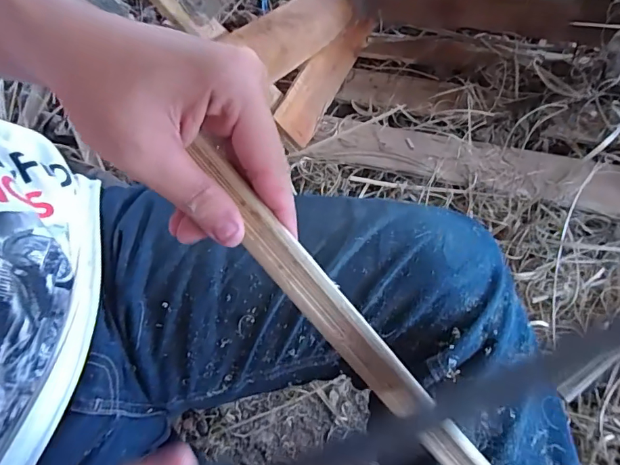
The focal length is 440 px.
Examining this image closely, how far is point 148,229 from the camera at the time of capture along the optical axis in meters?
0.384

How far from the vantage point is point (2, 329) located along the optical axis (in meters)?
0.270

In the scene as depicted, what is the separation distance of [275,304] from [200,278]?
2.50 inches

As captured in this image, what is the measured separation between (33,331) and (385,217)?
0.781 feet

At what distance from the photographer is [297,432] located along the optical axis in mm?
555

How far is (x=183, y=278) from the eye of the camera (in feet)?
1.171

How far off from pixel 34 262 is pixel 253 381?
17.9 cm

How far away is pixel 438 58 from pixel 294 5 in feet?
0.860

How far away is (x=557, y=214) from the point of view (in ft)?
1.866

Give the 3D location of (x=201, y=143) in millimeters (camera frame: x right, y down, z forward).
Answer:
(-47, -39, 197)

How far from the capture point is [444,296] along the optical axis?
30.9 centimetres

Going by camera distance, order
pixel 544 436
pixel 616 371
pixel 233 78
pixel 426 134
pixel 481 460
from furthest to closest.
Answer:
pixel 426 134
pixel 616 371
pixel 544 436
pixel 481 460
pixel 233 78

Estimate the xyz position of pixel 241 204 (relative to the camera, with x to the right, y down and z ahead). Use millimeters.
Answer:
(-30, -13, 200)

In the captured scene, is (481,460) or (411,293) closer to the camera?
(481,460)

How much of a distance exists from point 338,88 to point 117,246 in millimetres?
470

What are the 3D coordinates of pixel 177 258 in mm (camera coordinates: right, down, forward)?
(-105, 20, 366)

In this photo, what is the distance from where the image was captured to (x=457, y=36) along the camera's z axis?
74.8 centimetres

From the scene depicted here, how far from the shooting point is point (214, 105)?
18.1cm

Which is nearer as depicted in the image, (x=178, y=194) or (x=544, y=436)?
(x=178, y=194)

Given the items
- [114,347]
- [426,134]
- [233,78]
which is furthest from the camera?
[426,134]

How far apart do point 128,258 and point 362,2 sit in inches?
23.56

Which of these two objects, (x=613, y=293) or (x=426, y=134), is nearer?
(x=613, y=293)

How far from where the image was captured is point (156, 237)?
379 mm
